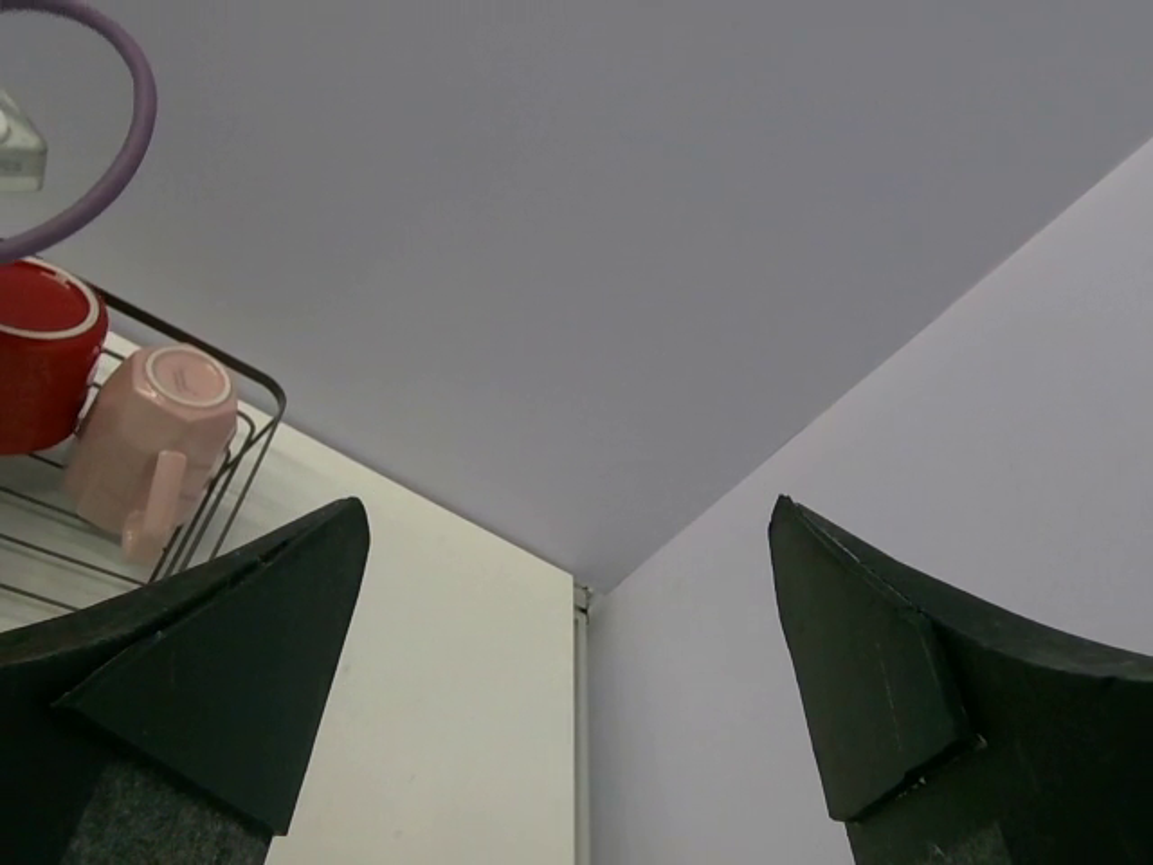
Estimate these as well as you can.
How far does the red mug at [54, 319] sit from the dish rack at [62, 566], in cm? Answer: 16.3 cm.
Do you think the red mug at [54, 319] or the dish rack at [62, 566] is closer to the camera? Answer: The red mug.
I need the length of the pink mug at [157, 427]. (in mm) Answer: 131 mm.
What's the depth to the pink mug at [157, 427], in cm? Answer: 41.6 cm.
